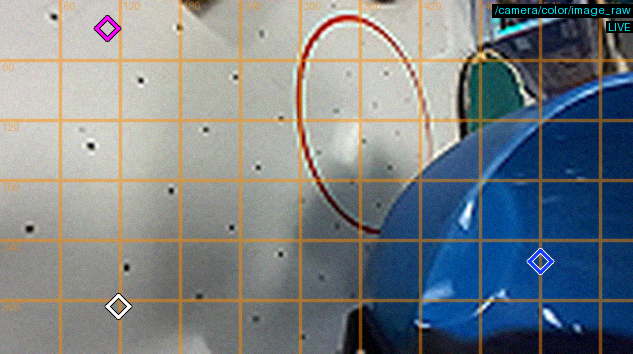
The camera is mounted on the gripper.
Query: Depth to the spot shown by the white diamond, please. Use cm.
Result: 10.0
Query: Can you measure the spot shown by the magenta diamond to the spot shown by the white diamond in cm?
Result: 8.4
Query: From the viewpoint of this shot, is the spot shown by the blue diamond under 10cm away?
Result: No.
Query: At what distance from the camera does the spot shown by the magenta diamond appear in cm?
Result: 10.5
